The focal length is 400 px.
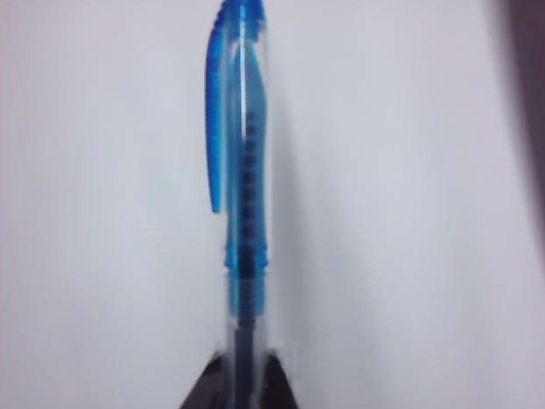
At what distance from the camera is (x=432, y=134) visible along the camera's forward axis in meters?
0.190

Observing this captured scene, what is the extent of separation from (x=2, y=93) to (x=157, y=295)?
118 millimetres

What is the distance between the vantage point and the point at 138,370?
192mm

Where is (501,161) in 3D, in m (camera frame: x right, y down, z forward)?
(0.109, -0.021, 0.190)

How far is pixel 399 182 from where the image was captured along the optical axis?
0.191 meters

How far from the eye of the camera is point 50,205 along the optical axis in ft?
0.621

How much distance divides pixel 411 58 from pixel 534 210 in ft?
0.309

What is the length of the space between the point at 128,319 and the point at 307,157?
4.51 inches

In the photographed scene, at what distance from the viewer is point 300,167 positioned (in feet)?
0.626

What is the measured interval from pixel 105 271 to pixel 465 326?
17.4 cm

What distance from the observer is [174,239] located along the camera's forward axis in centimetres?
19.1

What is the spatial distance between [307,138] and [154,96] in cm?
7.4

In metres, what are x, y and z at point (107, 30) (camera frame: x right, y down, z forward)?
(-0.076, -0.081, 0.187)

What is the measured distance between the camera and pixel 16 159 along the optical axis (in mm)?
188

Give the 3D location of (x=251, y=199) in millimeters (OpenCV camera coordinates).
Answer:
(-5, -1, 91)

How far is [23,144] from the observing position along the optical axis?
188 millimetres

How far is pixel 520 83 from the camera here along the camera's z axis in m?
0.190

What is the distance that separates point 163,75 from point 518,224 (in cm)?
18.3
